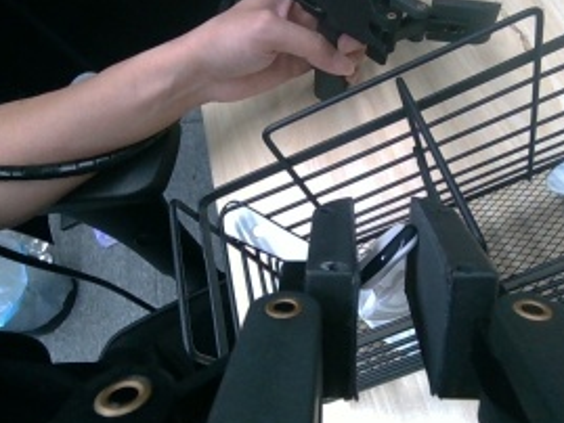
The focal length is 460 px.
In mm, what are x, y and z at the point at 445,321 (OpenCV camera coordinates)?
(27, 18, 73)

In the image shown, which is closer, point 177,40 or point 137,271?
point 177,40

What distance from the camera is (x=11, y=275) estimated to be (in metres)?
1.13

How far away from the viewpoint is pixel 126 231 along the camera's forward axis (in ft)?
1.62

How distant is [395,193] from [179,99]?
0.17 metres

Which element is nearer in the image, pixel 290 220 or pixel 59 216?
pixel 290 220

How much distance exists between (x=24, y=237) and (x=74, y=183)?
1.04 m

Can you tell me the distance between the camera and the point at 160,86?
324 mm

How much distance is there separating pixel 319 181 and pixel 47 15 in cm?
115.8

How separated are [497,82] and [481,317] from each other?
0.29 metres

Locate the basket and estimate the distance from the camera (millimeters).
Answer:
[479,191], 277 millimeters

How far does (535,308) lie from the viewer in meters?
0.07

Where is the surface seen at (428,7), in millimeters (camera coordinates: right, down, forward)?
(81, -112, 240)

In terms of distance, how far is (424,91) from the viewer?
33.0cm

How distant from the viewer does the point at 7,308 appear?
1.13m

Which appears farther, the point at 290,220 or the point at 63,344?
the point at 63,344

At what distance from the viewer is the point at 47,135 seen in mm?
340

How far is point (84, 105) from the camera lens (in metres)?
0.33
